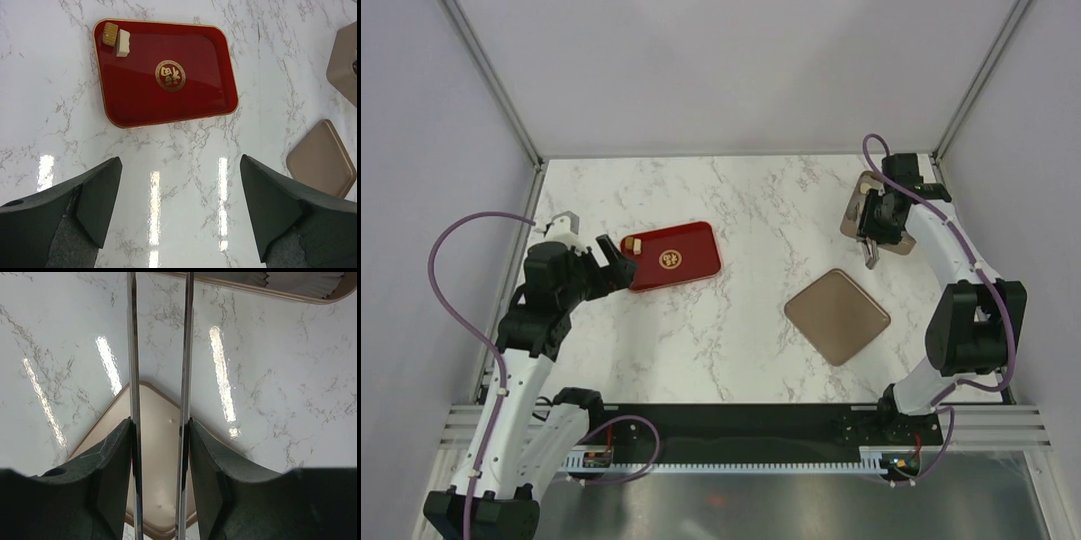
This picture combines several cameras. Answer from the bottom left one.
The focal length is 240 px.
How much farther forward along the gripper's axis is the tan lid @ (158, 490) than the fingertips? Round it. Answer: The tan lid @ (158, 490) is 3 centimetres ahead.
